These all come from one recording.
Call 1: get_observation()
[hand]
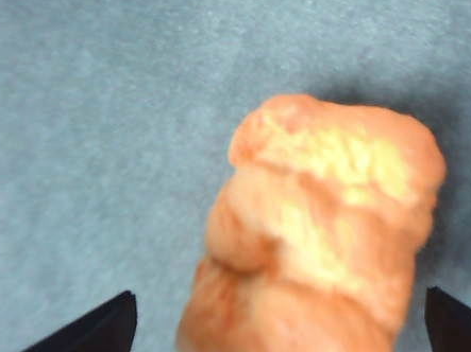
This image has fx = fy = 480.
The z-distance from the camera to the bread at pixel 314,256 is 11.0 cm.
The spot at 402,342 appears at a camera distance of 13.9 cm.
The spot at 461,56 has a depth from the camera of 14.1 cm.
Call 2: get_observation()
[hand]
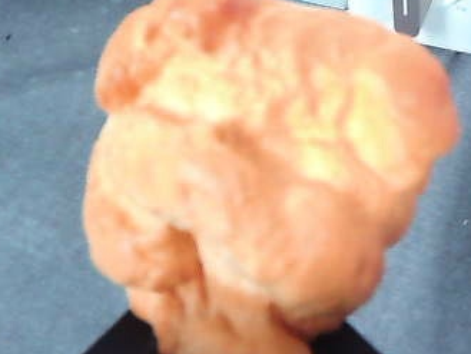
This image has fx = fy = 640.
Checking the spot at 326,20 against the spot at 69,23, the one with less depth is the spot at 326,20.
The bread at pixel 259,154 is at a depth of 8.4 cm.
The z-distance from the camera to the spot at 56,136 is 35.4 cm.
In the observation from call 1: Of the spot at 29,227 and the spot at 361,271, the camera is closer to the spot at 361,271.
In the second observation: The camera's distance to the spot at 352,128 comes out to 8.5 cm.
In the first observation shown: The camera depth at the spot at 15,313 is 17.4 cm.
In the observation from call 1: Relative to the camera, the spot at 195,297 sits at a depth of 12.7 cm.
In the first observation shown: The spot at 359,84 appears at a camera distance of 14.9 cm.
